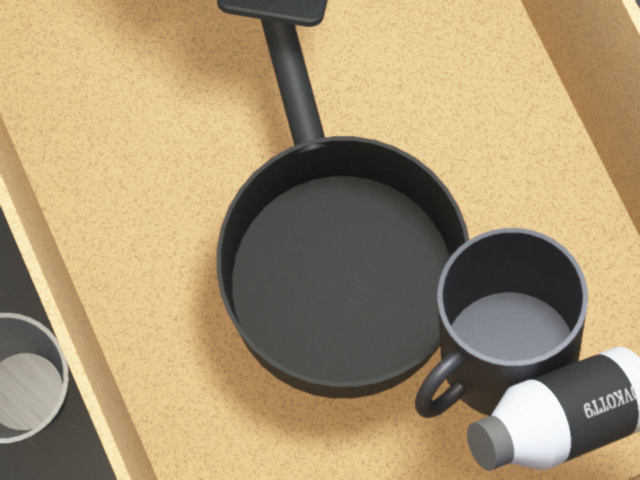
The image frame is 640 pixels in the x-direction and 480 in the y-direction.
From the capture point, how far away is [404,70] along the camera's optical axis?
124.0 cm

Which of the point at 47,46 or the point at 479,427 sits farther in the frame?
the point at 47,46

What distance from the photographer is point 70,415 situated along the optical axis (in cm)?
119.3

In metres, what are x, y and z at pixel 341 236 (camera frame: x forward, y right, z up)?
(1.211, 0.016, 0.003)

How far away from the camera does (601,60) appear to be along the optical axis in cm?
111.8

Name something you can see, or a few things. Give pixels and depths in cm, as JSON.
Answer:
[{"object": "mug", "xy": [504, 318], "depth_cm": 109.8}, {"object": "bottle", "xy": [562, 414], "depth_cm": 98.0}]

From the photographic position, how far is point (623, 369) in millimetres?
1006

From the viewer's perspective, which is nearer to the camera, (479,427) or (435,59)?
(479,427)

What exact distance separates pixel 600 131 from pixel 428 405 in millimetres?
285

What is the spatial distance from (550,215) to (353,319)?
163 millimetres

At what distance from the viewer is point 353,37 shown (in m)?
1.246

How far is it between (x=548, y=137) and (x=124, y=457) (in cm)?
42.3

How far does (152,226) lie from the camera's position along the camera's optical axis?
1217mm

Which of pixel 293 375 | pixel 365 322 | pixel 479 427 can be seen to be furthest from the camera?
pixel 365 322

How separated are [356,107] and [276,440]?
0.251 metres

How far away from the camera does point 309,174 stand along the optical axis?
3.943 ft

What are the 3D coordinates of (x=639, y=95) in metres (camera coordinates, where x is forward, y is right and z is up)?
(1.071, 0.204, 0.092)

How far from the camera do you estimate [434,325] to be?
1.198 m
